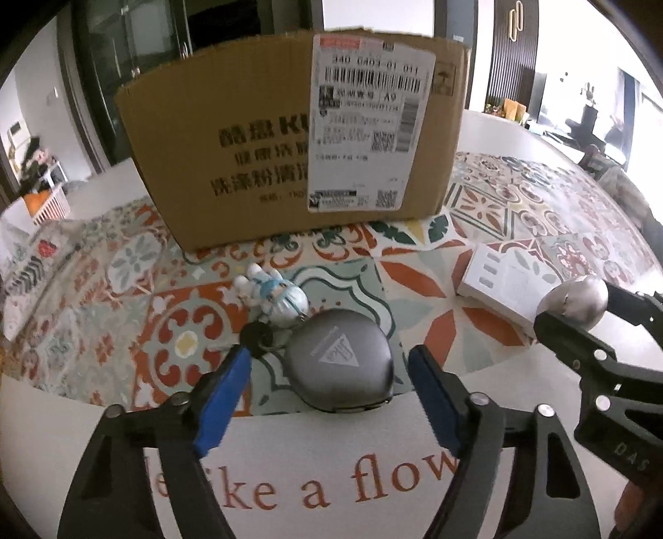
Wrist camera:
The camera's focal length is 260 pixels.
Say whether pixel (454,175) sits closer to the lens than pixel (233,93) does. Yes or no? No.
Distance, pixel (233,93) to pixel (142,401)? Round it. They're about 20cm apart.
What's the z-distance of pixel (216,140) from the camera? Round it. 13cm or so.
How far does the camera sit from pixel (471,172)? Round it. Depth: 28cm.
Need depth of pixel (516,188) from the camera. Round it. About 26cm.
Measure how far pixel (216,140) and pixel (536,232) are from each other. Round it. My estimate is 31cm.
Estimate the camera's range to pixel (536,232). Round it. I'd say 20cm.
